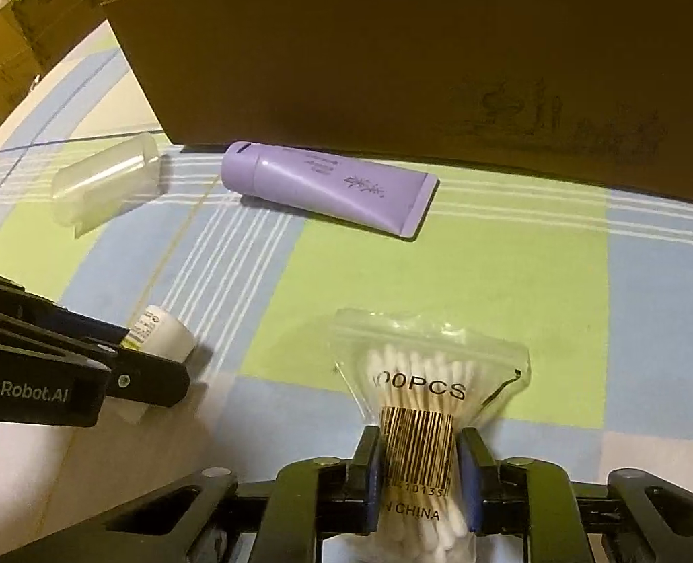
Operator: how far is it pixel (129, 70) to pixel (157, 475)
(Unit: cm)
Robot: 42.9
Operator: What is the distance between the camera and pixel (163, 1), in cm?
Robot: 22.7
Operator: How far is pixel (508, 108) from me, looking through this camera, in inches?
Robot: 8.4
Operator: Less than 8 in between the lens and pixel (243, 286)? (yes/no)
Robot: no
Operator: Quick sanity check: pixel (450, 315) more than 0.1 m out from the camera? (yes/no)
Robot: yes
